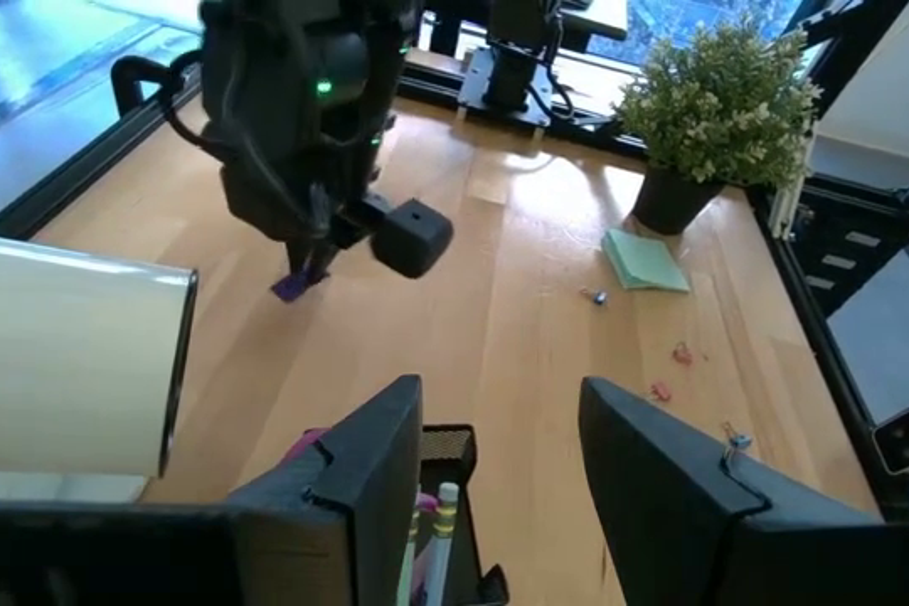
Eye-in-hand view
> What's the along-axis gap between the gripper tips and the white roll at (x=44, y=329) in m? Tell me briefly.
0.106 metres from the fingertips.
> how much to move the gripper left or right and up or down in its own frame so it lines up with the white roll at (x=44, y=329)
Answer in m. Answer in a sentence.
Shift 0.172 metres to the left and 0.027 metres down.
